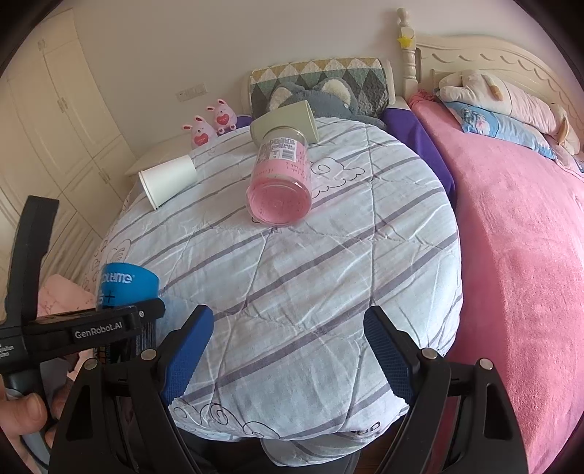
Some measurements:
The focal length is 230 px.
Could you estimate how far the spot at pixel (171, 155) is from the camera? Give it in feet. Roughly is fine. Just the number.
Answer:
4
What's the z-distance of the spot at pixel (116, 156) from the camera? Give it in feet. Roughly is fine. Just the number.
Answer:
5
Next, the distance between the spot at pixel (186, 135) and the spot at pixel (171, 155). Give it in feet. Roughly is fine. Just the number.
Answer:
1
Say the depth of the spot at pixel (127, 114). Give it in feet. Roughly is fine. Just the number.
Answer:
4
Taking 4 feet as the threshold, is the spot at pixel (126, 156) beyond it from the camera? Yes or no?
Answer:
Yes
